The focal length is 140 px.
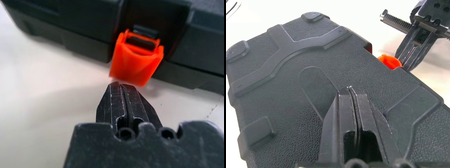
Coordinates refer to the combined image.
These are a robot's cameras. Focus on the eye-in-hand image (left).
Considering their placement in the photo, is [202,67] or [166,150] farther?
[202,67]

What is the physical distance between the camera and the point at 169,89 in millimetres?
113

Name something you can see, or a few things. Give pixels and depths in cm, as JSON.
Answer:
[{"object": "latch", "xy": [135, 64], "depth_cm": 8.6}, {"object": "case wall", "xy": [87, 47], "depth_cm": 10.6}]

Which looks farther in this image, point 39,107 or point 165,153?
point 39,107

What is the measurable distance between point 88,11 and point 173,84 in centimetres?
8.6

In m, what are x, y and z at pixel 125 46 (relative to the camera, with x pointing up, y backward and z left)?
(0.021, -0.082, -0.009)

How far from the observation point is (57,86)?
0.336ft

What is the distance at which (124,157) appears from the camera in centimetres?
3.6

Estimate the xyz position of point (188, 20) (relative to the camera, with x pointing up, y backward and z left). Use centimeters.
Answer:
(3.3, -7.4, -4.2)

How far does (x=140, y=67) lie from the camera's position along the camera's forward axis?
8.7 cm

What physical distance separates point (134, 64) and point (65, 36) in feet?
0.187

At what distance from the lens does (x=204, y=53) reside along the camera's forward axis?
84 millimetres

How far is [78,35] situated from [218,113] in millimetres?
126

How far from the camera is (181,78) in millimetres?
105

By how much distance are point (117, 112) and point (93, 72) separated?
56mm

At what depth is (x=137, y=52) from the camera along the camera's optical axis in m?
0.086

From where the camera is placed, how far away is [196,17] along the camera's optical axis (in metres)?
0.074
